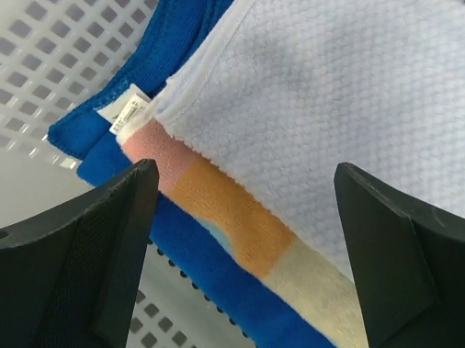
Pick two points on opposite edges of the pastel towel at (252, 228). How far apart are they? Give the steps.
Actual span ≈ 2.7 cm
Opposite edges: (231, 253), (268, 211)
Span in the image = √((268 - 231)² + (253 - 211)²) = 56 px
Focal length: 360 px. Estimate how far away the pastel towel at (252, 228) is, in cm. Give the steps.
Distance from the camera = focal length × actual span / span in the image = 360 × 2.7 / 56 = 17.4 cm
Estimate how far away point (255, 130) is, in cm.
17.5
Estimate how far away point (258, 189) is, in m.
0.170
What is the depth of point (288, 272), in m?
0.170
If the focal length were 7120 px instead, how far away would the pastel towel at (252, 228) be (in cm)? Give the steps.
Distance from the camera = focal length × actual span / span in the image = 7120 × 2.7 / 56 = 343.3 cm
